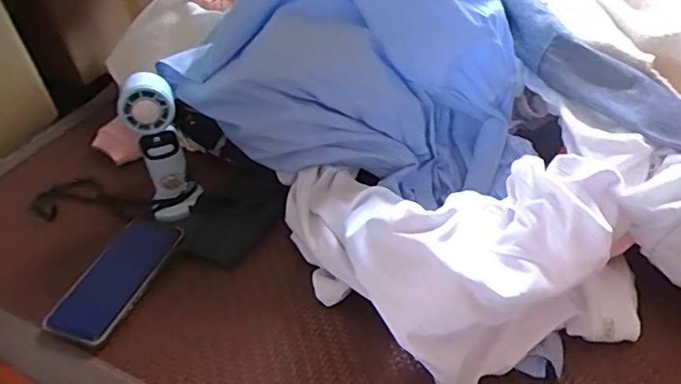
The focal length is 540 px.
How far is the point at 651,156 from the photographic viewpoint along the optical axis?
0.495 meters

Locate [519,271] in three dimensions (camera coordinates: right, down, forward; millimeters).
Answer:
(139, 62, 421)

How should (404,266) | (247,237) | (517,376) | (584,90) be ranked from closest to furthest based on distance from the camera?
(404,266)
(517,376)
(584,90)
(247,237)

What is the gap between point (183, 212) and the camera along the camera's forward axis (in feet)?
2.145

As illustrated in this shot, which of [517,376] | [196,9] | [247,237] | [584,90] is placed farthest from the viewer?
[196,9]

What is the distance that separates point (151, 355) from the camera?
21.00 inches

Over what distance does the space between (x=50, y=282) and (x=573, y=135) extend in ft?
1.988

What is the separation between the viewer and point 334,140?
640 millimetres

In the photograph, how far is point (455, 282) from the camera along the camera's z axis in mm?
404

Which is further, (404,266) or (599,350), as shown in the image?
(599,350)

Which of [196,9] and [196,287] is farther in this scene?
[196,9]

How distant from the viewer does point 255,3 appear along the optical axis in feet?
2.053

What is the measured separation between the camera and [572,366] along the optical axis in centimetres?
46.9

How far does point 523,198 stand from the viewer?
450 mm

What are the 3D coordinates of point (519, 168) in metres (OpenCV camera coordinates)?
(0.154, -0.020, 0.466)

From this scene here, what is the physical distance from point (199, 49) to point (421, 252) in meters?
0.396

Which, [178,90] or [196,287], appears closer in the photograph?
[196,287]

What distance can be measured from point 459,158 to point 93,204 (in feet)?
1.490

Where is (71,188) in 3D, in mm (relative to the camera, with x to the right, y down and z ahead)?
(-338, -4, 679)

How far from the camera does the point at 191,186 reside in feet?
2.204

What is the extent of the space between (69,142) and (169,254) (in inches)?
12.18

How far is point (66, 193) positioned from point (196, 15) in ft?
0.959

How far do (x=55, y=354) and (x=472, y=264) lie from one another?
0.402 meters
